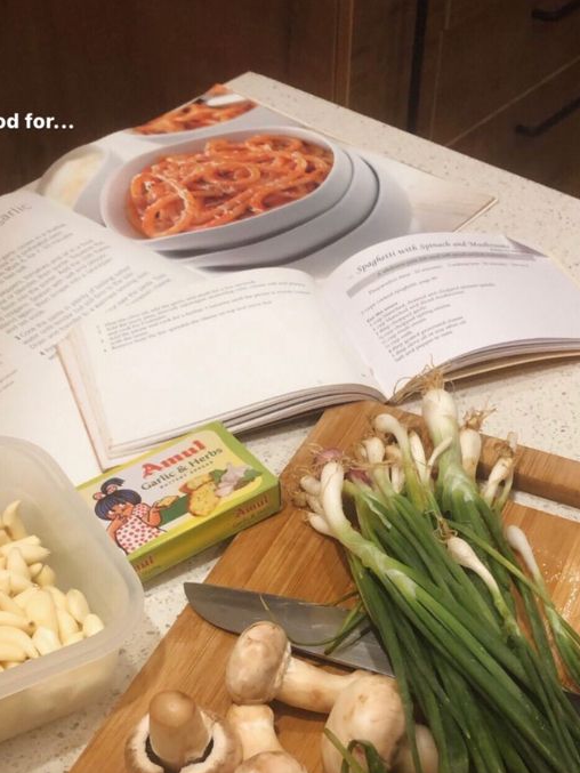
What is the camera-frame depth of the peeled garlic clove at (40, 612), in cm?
75.5
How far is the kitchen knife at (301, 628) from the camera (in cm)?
81.5
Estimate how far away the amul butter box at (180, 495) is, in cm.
88.6
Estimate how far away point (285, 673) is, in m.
0.76
